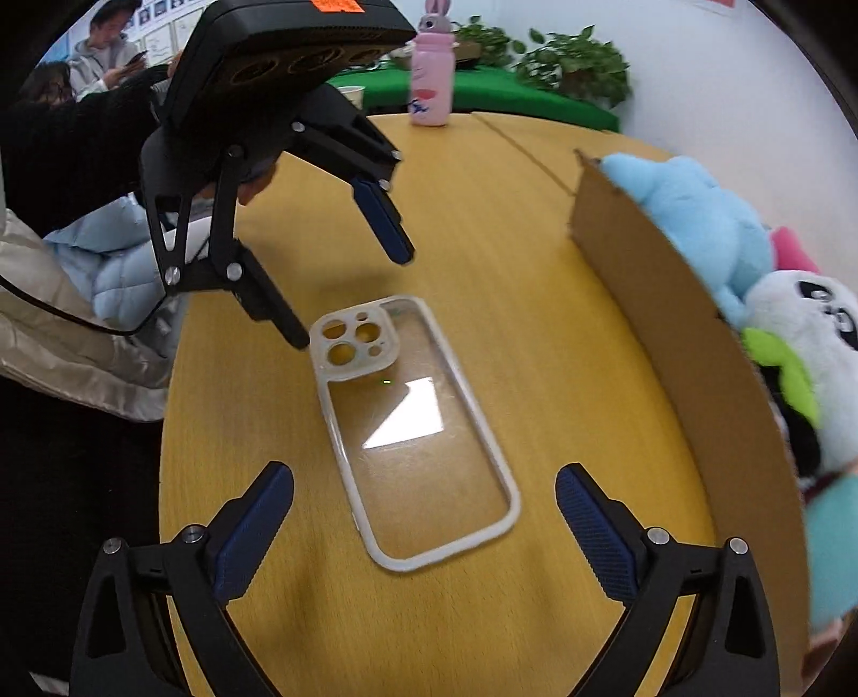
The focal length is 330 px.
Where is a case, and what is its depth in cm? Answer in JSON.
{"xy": [427, 477], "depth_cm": 16.1}
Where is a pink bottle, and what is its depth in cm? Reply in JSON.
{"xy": [430, 97], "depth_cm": 42.0}
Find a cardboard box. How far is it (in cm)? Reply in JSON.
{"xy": [653, 267], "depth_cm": 19.7}
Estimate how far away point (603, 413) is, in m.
0.178
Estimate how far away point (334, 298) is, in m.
0.225
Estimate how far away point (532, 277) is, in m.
0.243
